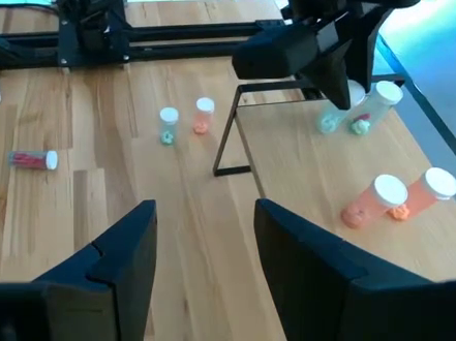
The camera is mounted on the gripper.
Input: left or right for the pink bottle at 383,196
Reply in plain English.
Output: Relative to my fingers, the pink bottle at 383,196 is on my right.
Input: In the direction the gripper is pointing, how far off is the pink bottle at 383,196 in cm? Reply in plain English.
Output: The forward offset of the pink bottle at 383,196 from the gripper's fingertips along the gripper's axis is 13.9 cm.
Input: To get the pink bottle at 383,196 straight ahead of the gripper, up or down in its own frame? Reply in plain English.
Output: In the gripper's frame, the vertical direction toward the pink bottle at 383,196 is down.
